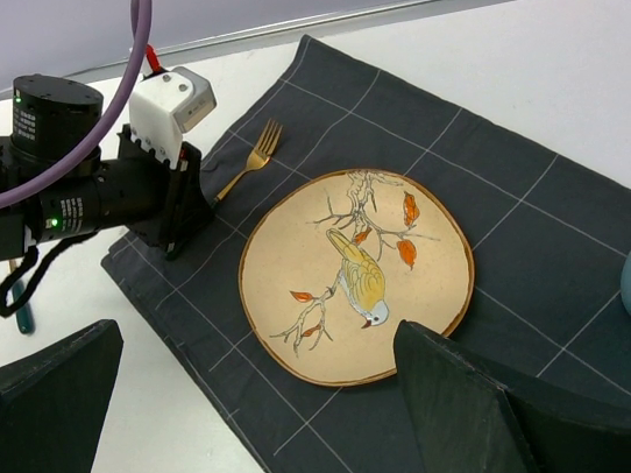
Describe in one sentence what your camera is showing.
A round plate decorated with a yellow bird on a branch lies on a dark cloth with pale grid lines, while another robot arm reaches in from the left near a gold fork.
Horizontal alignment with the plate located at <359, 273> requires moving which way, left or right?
right
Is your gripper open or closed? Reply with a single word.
Open
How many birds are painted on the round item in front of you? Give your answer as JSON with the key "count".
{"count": 1}
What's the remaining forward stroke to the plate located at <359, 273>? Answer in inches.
roughly 7.1 inches
